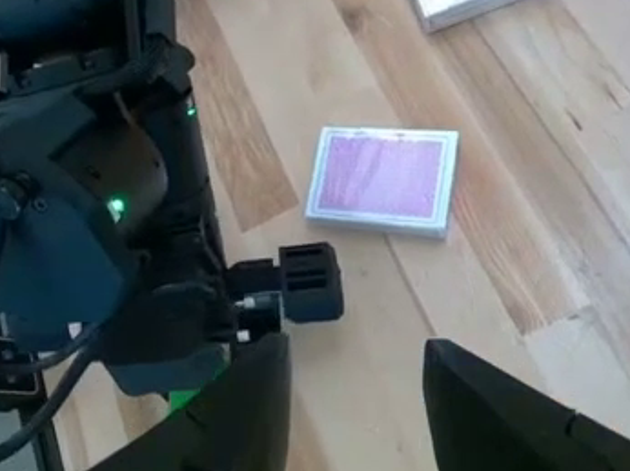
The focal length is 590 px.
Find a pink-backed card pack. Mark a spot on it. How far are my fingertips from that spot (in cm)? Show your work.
Where the fingertips would meet: pixel (359, 359), depth ≈ 10.9 cm
Pink-backed card pack: pixel (385, 168), depth ≈ 38.4 cm
Ahead = object depth − fingertip depth = 38.4 − 10.9 = 27.5 cm
Right of the fingertips ≈ 4.3 cm
Down from the fingertips ≈ -7.7 cm
Distance = √(ahead² + right² + down²) = √(27.5² + 4.3² + (-7.7)²) = 28.9 cm
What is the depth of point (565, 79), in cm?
38.2
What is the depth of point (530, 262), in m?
0.358
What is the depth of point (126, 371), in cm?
28.5
